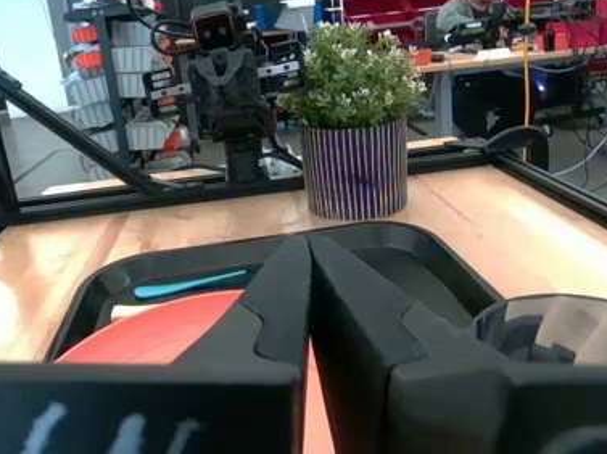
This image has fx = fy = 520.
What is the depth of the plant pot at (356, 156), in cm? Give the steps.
Real size ≈ 11.9 cm
Edges: (305, 176), (406, 166)
Apparent size = sqrt((406 - 305)^2 + (176 - 166)^2) = 101 px
Depth = focal length * real size / apparent size = 520 * 11.9 / 101 = 61.3 cm
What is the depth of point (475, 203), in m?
0.614
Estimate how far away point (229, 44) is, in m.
0.612
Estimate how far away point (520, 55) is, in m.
2.401
